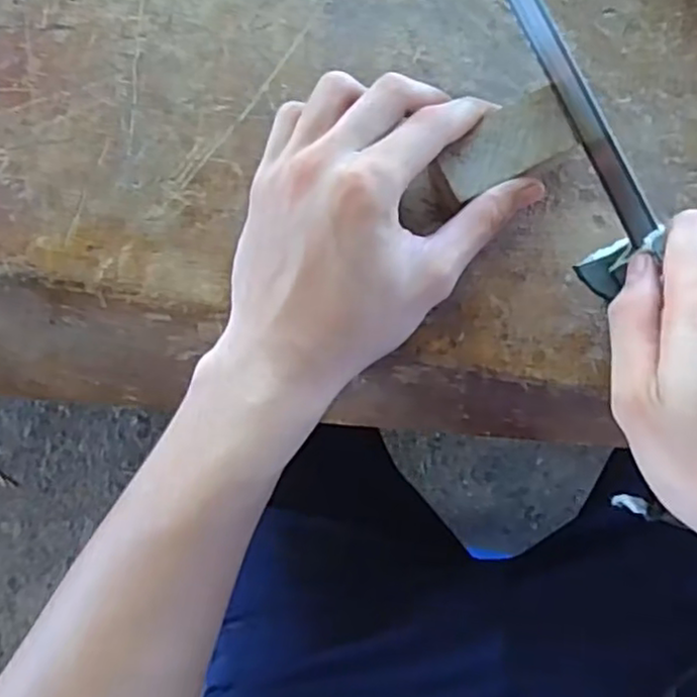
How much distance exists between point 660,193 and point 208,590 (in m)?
0.264

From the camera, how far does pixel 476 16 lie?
0.315 meters

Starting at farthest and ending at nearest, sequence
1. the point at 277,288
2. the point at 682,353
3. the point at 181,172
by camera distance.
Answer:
the point at 181,172, the point at 277,288, the point at 682,353

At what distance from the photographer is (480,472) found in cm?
100.2

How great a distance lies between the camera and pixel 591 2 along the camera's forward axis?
0.308 metres

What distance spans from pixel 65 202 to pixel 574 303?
243 millimetres

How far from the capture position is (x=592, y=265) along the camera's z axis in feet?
0.960

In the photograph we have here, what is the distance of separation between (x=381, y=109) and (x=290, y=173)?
4.5 centimetres

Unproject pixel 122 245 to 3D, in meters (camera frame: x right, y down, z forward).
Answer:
(-0.106, -0.050, 0.328)

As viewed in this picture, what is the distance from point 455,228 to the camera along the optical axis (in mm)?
278

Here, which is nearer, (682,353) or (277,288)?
(682,353)

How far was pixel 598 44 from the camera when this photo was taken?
30.8 cm

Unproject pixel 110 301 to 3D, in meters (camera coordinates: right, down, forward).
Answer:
(-0.112, -0.024, 0.334)

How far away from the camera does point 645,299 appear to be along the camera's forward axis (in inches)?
10.12

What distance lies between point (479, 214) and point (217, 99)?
14.1 centimetres

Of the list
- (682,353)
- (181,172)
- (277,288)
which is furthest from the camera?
(181,172)

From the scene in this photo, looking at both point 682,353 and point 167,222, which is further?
point 167,222

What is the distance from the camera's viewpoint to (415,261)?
27.1 centimetres

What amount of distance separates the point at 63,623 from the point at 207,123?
228 millimetres

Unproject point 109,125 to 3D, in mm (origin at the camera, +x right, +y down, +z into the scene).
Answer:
(-114, -108, 328)

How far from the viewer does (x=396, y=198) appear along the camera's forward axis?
0.850ft

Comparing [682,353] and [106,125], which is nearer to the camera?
[682,353]

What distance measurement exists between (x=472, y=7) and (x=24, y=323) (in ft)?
0.880
